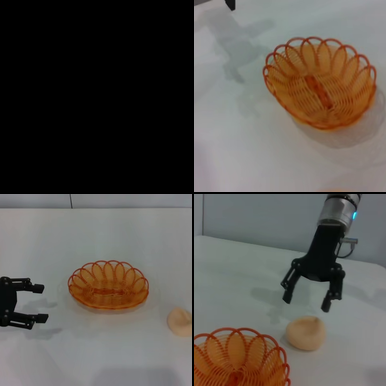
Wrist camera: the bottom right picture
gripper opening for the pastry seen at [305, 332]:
63mm
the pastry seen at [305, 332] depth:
455mm
